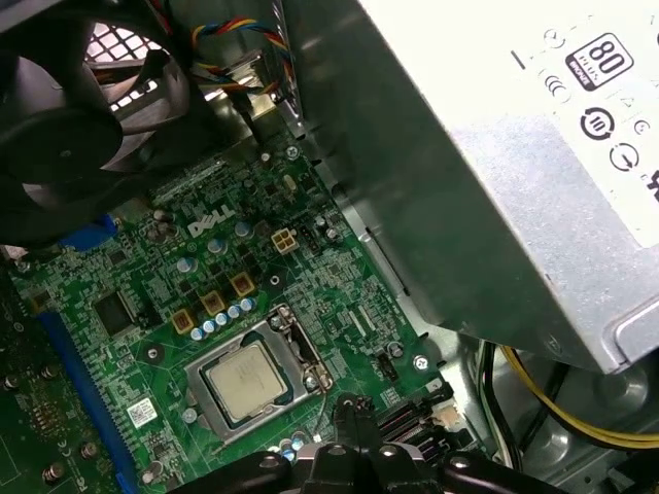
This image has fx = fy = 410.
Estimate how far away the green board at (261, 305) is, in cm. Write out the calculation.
Physical size: about 15.8 cm
Endpoints: (105, 398), (362, 246)
Size in the image = sqrt((362 - 105)^2 + (398 - 246)^2) = 299 px
Distance = focal length * physical size / size in the image = 410 * 15.8 / 299 = 21.7 cm
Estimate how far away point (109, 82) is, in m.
0.145
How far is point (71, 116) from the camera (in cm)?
11.7
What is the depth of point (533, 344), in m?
0.098
